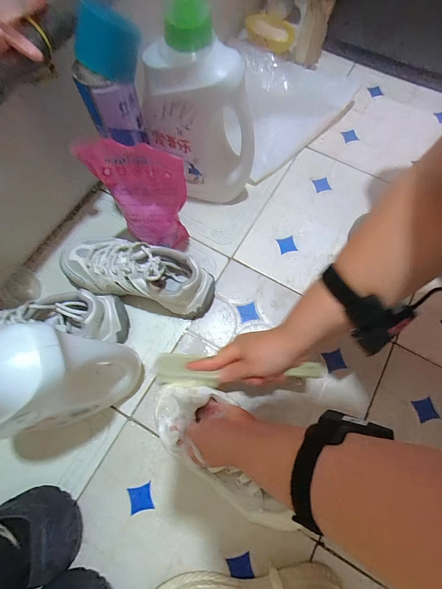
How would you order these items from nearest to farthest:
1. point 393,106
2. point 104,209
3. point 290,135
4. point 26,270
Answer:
point 26,270, point 104,209, point 290,135, point 393,106

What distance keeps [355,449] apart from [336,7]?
84.5 centimetres

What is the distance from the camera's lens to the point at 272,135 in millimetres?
567

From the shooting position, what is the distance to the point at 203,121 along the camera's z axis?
0.393 m

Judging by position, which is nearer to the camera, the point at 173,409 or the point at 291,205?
the point at 173,409

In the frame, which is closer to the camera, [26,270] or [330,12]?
[26,270]

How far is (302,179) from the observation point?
0.567 m

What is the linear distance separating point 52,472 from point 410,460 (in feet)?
1.434

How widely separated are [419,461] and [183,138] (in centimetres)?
45.3

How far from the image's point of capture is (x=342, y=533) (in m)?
0.196

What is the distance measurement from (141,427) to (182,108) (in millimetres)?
446

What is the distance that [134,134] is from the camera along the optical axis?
0.380 meters

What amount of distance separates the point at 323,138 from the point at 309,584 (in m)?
0.725

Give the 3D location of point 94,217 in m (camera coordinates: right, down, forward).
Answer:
(-0.237, -0.144, 0.531)

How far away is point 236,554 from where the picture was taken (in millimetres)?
366

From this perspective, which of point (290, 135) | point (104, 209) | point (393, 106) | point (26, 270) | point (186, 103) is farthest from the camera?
point (393, 106)

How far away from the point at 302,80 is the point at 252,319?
55.1cm

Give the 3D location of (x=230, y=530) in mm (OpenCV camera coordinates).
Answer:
(12, 314, 378)

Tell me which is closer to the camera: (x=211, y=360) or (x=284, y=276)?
(x=211, y=360)

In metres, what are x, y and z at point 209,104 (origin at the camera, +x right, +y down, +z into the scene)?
(-0.014, -0.247, 0.368)

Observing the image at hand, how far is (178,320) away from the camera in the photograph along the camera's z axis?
46.7cm

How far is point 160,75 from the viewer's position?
0.344 m

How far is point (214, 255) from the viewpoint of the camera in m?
0.509
